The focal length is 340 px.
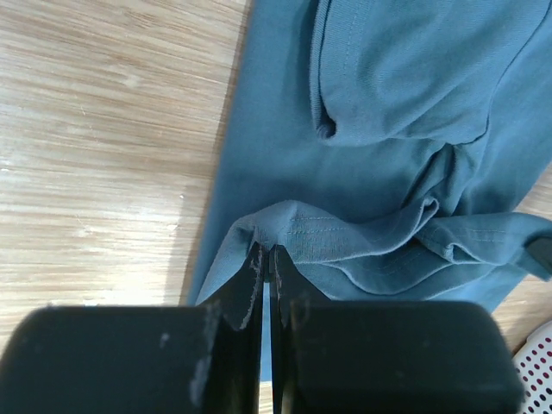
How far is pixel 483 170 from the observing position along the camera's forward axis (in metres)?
0.222

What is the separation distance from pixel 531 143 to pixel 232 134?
8.24 inches

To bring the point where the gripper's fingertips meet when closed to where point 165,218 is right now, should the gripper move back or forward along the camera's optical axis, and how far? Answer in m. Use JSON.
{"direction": "forward", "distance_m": 0.019}

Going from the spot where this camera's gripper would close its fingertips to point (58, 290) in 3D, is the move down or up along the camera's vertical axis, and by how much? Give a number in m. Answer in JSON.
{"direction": "down", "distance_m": 0.022}

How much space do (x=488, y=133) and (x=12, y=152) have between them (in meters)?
0.237

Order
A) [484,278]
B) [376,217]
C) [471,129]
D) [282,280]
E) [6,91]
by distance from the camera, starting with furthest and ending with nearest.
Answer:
[484,278] > [376,217] > [471,129] > [6,91] > [282,280]

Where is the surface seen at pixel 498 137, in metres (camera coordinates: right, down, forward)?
(0.142, -0.046, 0.216)

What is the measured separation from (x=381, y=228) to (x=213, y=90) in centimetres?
12.6

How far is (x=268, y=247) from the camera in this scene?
0.455 ft

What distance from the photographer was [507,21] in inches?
6.73

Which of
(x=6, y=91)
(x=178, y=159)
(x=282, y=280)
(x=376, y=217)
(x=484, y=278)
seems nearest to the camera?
(x=282, y=280)

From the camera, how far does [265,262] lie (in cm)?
11.9

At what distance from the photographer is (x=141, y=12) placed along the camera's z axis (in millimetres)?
123

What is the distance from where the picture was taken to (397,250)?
0.217 meters

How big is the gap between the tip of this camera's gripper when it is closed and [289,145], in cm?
5.5

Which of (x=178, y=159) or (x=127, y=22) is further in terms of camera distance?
(x=178, y=159)

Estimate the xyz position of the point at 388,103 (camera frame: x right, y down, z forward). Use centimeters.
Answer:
(5.5, -5.1, 16.5)

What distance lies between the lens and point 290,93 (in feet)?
0.517

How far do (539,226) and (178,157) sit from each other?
0.754 feet

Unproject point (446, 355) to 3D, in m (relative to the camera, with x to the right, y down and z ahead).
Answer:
(0.016, 0.014, 0.031)

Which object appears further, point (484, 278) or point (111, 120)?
point (484, 278)

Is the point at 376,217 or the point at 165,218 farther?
the point at 376,217

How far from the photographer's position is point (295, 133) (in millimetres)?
168

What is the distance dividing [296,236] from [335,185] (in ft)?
0.130

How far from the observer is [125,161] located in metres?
0.148

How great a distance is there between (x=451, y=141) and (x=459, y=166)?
0.069 feet

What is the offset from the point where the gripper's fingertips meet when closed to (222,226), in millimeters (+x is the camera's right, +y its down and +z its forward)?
(-25, -9, 31)
